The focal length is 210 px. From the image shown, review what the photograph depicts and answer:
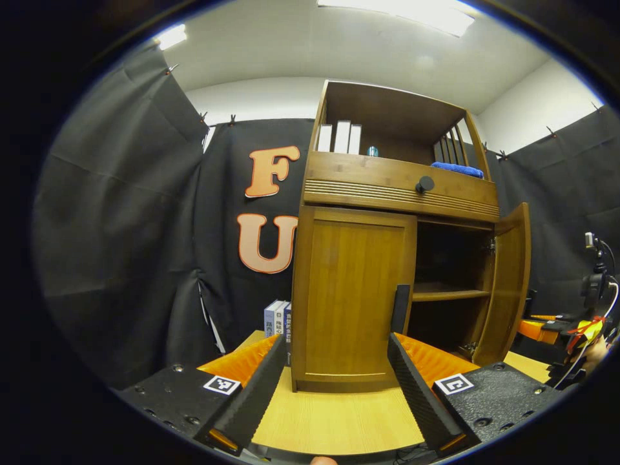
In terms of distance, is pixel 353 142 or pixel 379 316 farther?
pixel 353 142

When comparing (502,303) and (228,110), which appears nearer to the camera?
(502,303)

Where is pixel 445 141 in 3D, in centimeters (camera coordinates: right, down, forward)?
(65.0, -52.4, 77.0)

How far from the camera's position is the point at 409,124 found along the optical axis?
0.772 m

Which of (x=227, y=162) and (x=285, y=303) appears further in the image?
(x=227, y=162)

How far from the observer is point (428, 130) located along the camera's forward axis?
0.772 metres

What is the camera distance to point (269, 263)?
1.026 metres

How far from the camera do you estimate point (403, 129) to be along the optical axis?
32.34 inches

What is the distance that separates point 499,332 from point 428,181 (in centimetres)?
51.1

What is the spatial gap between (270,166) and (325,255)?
80.3 cm

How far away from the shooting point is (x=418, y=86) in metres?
1.460

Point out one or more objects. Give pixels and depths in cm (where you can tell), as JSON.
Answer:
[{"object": "inner shelf", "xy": [444, 294], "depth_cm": 45.5}, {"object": "bench", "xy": [340, 420]}]

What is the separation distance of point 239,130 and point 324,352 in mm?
1365

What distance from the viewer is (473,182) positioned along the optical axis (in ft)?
1.437

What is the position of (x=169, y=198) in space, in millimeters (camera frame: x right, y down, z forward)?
(-653, -175, 780)

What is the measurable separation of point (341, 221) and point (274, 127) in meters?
0.994

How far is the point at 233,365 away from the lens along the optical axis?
90mm

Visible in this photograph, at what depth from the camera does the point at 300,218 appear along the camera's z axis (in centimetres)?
46.7
